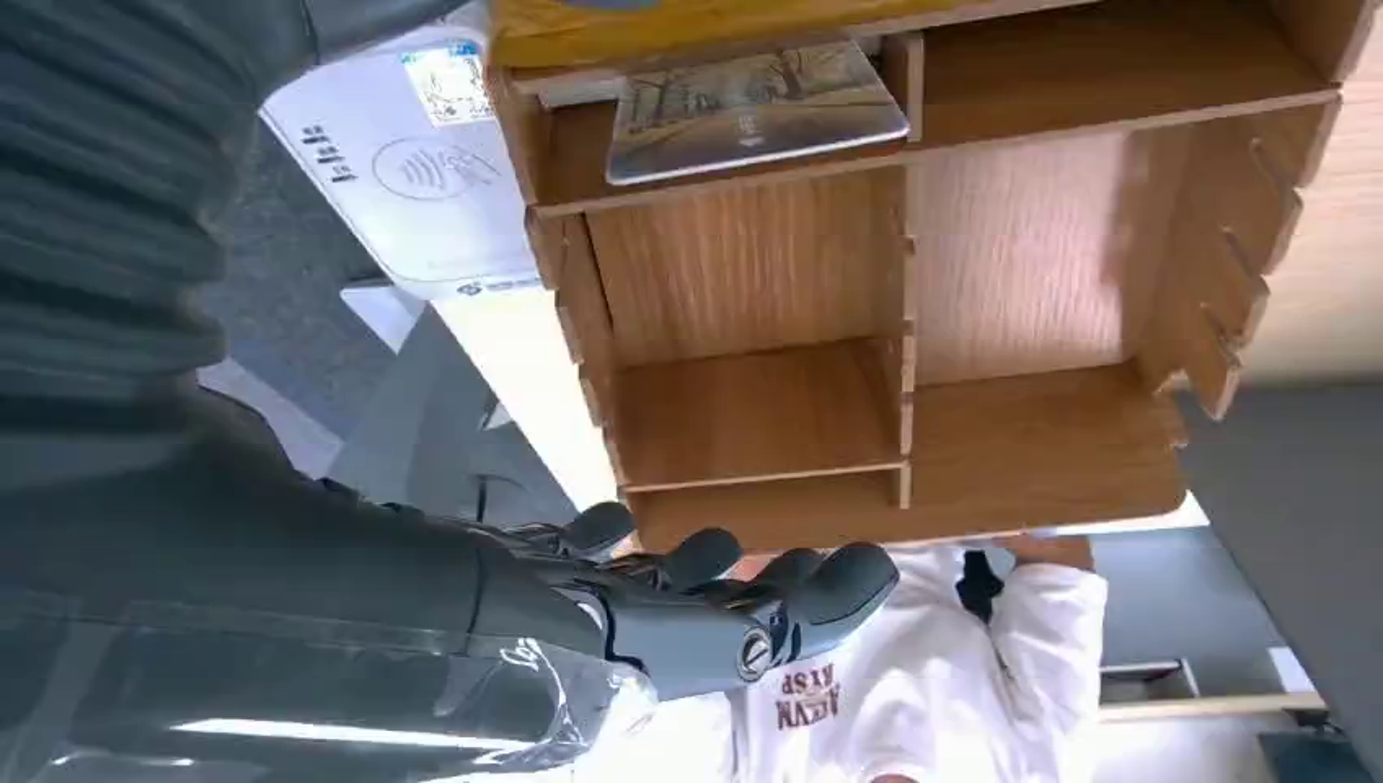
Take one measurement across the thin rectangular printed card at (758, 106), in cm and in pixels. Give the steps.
Actual size ≈ 5.3 cm
Edges: (613, 132), (883, 84)
Apparent size = √((883 - 613)² + (132 - 84)²) = 274 px
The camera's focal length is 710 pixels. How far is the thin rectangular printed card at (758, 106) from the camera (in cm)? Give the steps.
Distance = focal length · actual size / apparent size = 710 · 5.3 / 274 = 13.7 cm
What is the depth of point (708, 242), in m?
0.235
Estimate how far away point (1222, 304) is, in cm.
21.3
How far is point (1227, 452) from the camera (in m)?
0.415
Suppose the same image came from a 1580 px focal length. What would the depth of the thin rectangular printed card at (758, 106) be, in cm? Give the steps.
Distance = focal length · actual size / apparent size = 1580 · 5.3 / 274 = 30.6 cm
